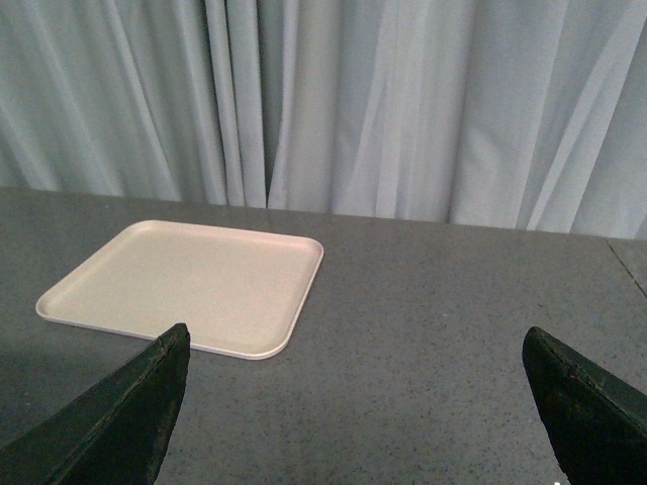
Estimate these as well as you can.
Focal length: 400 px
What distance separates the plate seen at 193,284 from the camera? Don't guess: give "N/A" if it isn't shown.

I'd say 521 mm.

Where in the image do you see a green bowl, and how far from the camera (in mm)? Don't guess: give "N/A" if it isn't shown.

N/A

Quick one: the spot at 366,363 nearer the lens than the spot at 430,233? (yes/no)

yes

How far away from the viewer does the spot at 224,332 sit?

Roughly 443 mm from the viewpoint.

